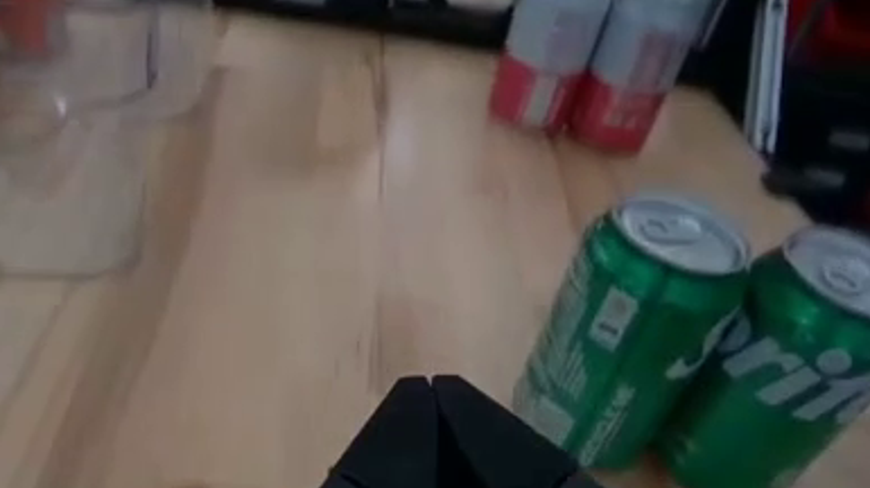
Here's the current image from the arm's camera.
<question>How much reach is still needed along the approach axis to get level with the green can @ <819, 344>?</question>
<answer>It's 14.9 centimeters.</answer>
<question>Left or right of the claw is the green can @ <819, 344>?</question>
<answer>Right, I think.</answer>
